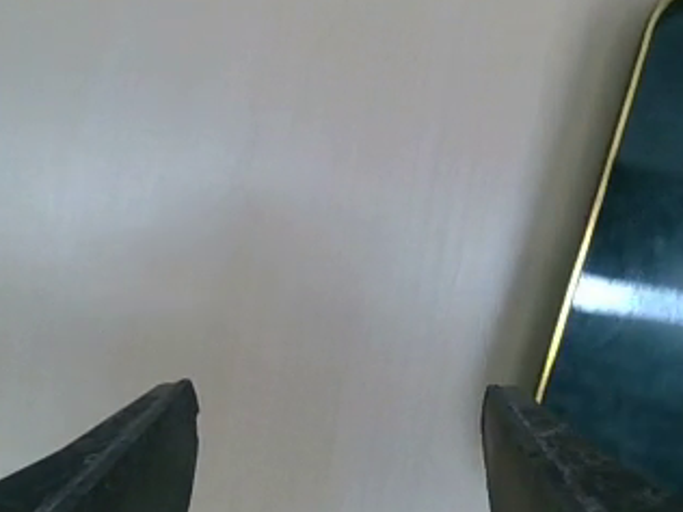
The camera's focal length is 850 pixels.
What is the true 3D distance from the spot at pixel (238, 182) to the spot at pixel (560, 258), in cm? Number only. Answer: 10.8
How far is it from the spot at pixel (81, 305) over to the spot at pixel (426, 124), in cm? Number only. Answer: 12.1
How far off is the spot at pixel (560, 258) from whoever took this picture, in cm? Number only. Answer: 28.0
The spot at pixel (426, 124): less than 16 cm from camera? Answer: Nope.
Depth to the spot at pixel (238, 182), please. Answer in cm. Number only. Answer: 26.4
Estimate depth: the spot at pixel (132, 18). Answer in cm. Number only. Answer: 25.8
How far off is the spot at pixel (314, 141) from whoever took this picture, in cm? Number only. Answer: 26.7
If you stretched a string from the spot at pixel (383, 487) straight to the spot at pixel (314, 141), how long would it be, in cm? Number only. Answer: 11.3
